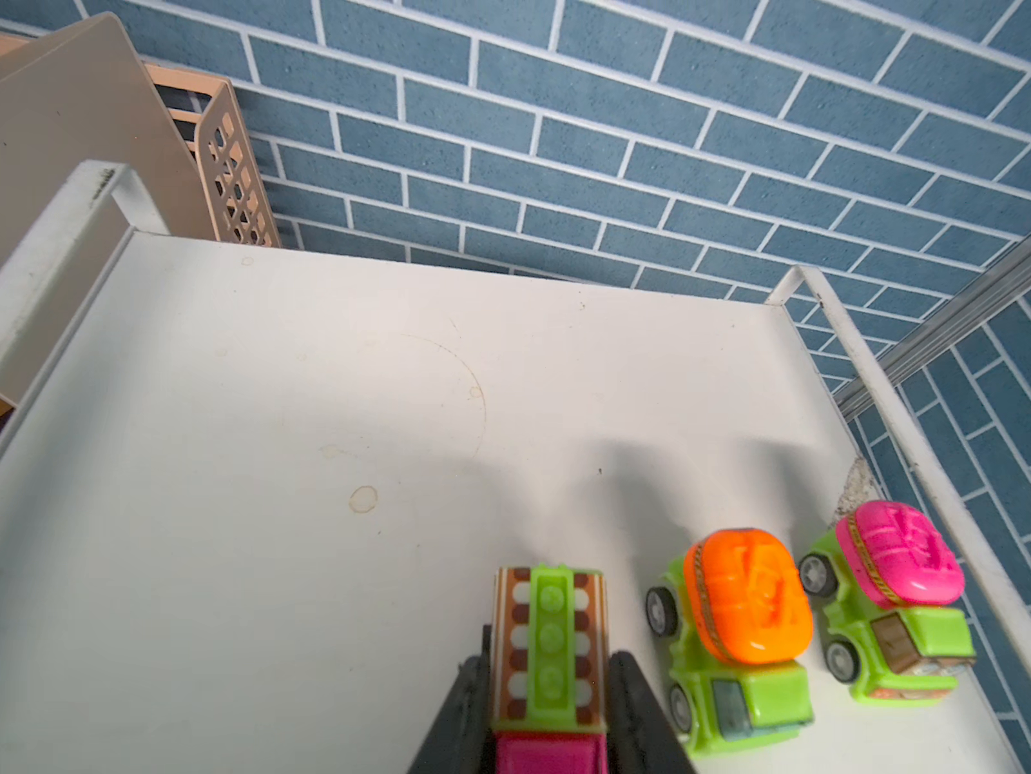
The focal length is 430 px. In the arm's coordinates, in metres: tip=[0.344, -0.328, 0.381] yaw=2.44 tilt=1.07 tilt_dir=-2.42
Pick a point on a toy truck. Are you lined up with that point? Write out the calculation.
Toy truck: at (551, 622)
Spot straight below the gripper: (549, 660)
Gap right in the picture ≈ -0.005 m
Gap up in the picture ≈ 0.004 m
Picture right, in the arm's axes = (cos(yaw), sin(yaw)) = (cos(2.44), sin(2.44)) = (-0.764, 0.645)
Picture up, in the arm's axes = (-sin(yaw), cos(yaw)) = (-0.645, -0.764)
Move = gap right * picture right + gap up * picture up = -0.005 * (-0.764, 0.645) + 0.004 * (-0.645, -0.764) = (0.001, -0.006) m
New position = tip + move = (0.344, -0.328) + (0.001, -0.006) = (0.345, -0.334) m
Distance to move = sqrt(0.001^2 + (-0.006)^2) = 0.006 m
Lined up (within 0.02 m)? 0.006 < 0.02, so yes
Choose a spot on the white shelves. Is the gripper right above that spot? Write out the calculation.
White shelves: at (278, 469)
Spot straight below the gripper: (549, 660)
Gap right in the picture ≈ -0.075 m
Gap up in the picture ≈ 0.049 m
Picture right, in the arm's axes = (cos(yaw), sin(yaw)) = (cos(2.44), sin(2.44)) = (-0.764, 0.645)
Picture up, in the arm's axes = (-sin(yaw), cos(yaw)) = (-0.645, -0.764)
Move = gap right * picture right + gap up * picture up = -0.075 * (-0.764, 0.645) + 0.049 * (-0.645, -0.764) = (0.026, -0.086) m
New position = tip + move = (0.344, -0.328) + (0.026, -0.086) = (0.370, -0.414) m
Distance to move = sqrt(0.026^2 + (-0.086)^2) = 0.090 m
Lined up (within 0.02 m)? 0.090 >= 0.02, so no
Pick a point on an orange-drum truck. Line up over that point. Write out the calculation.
Orange-drum truck: at (744, 597)
Spot straight below the gripper: (549, 660)
Gap right in the picture ≈ 0.045 m
Gap up in the picture ≈ 0.012 m
Picture right, in the arm's axes = (cos(yaw), sin(yaw)) = (cos(2.44), sin(2.44)) = (-0.764, 0.645)
Picture up, in the arm's axes = (-sin(yaw), cos(yaw)) = (-0.645, -0.764)
Move = gap right * picture right + gap up * picture up = 0.045 * (-0.764, 0.645) + 0.012 * (-0.645, -0.764) = (-0.042, 0.020) m
New position = tip + move = (0.344, -0.328) + (-0.042, 0.020) = (0.302, -0.308) m
Distance to move = sqrt((-0.042)^2 + 0.020^2) = 0.047 m
Lined up to begin with (within 0.02 m)? 0.047 >= 0.02, so no
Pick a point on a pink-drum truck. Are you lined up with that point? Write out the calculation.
Pink-drum truck: at (899, 562)
Spot straight below the gripper: (549, 660)
Gap right in the picture ≈ 0.102 m
Gap up in the picture ≈ 0.025 m
Picture right, in the arm's axes = (cos(yaw), sin(yaw)) = (cos(2.44), sin(2.44)) = (-0.764, 0.645)
Picture up, in the arm's axes = (-sin(yaw), cos(yaw)) = (-0.645, -0.764)
Move = gap right * picture right + gap up * picture up = 0.102 * (-0.764, 0.645) + 0.025 * (-0.645, -0.764) = (-0.094, 0.047) m
New position = tip + move = (0.344, -0.328) + (-0.094, 0.047) = (0.250, -0.281) m
Distance to move = sqrt((-0.094)^2 + 0.047^2) = 0.105 m
Lined up (within 0.02 m)? 0.105 >= 0.02, so no
